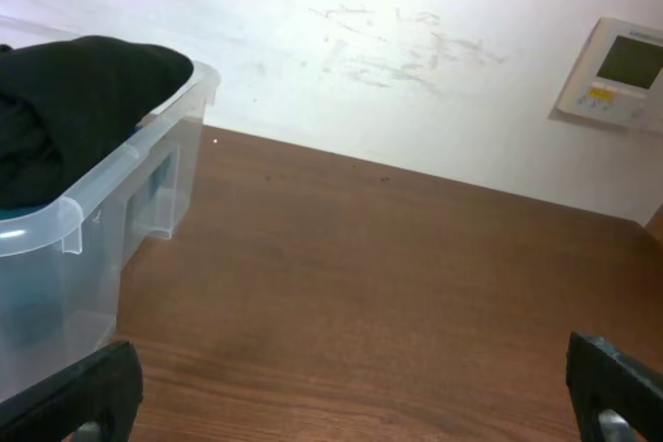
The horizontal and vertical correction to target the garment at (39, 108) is 14.7 cm left and 3.4 cm up.
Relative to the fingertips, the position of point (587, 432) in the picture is lower.
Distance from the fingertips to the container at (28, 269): 15.1 cm.
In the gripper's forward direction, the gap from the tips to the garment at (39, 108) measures 13.1 cm.
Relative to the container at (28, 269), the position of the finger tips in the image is lower.
